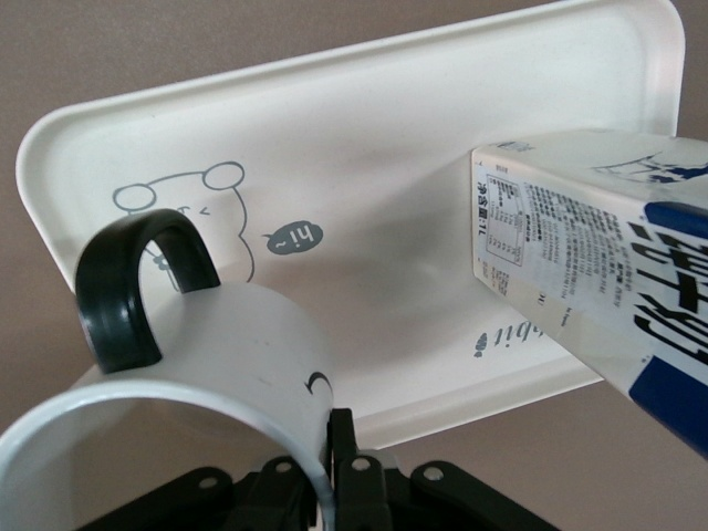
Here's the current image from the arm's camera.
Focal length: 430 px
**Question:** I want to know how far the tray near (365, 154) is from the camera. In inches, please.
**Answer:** 8.2

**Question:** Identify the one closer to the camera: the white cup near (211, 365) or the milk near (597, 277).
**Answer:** white cup

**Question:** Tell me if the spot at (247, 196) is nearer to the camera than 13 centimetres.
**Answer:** no

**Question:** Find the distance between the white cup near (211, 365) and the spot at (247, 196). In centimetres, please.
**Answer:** 11.0

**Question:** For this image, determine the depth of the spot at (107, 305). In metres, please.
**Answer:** 0.103

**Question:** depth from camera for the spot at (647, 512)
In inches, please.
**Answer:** 14.4

